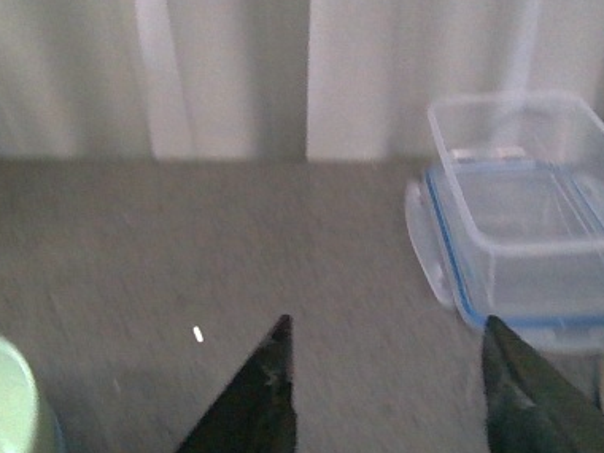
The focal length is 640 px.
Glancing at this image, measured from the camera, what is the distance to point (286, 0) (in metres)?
0.520

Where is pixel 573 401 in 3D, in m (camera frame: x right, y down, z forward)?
(0.034, 0.022, 0.078)

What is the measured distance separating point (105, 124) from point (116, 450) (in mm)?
349

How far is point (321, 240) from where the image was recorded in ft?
1.621

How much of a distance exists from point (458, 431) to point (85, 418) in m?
0.208

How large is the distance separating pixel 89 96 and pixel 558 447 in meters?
0.582

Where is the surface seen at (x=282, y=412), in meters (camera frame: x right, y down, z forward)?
(-0.003, 0.024, 0.085)

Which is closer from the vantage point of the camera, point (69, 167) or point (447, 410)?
point (447, 410)

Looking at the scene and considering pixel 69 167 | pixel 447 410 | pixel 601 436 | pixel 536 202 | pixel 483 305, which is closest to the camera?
pixel 601 436

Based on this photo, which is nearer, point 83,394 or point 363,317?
point 83,394

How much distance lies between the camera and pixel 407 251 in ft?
1.568

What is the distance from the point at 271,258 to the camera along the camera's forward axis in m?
0.480

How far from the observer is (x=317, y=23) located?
0.511m

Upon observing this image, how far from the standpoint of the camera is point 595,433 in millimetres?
73

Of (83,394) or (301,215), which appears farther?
(301,215)

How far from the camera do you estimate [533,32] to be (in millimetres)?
506

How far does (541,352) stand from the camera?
15.31 inches

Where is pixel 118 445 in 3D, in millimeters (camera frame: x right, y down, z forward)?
(-98, 118, 349)

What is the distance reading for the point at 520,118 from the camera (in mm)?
550

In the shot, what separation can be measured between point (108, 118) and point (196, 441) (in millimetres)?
569

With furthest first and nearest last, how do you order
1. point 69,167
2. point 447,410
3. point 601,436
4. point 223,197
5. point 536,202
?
1. point 69,167
2. point 223,197
3. point 536,202
4. point 447,410
5. point 601,436

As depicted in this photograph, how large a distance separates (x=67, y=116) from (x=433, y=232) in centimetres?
35.5

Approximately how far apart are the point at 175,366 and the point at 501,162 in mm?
339
